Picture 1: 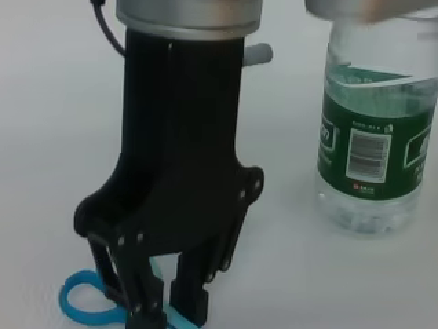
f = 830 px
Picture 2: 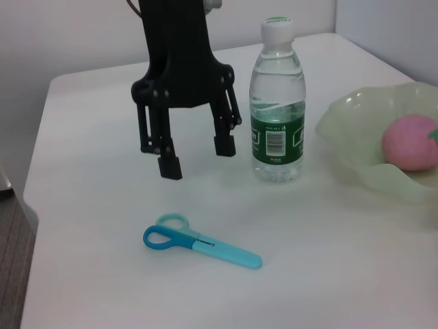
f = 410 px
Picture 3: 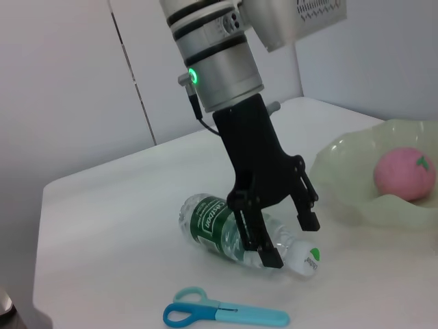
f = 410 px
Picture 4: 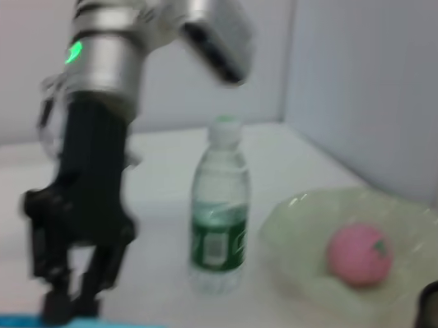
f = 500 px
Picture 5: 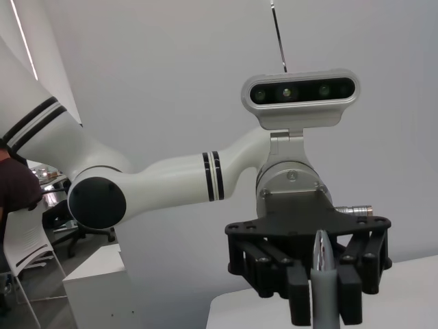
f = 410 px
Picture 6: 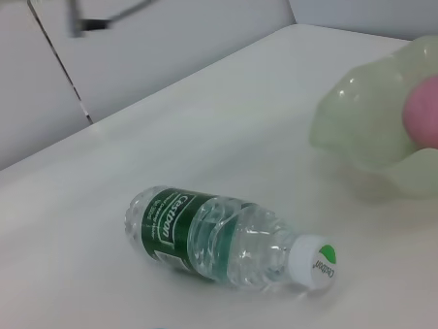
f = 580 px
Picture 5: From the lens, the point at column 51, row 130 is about 46.1 centimeters away.
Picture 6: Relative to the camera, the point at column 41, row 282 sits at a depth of 53.2 centimeters.
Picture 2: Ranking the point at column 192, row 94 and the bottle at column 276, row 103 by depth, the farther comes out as the bottle at column 276, row 103.
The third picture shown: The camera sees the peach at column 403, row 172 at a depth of 46.7 centimeters.
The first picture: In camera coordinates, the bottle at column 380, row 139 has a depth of 42.2 centimeters.
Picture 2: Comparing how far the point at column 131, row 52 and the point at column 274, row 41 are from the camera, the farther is the point at column 131, row 52.
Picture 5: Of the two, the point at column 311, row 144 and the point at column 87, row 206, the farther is the point at column 311, row 144.
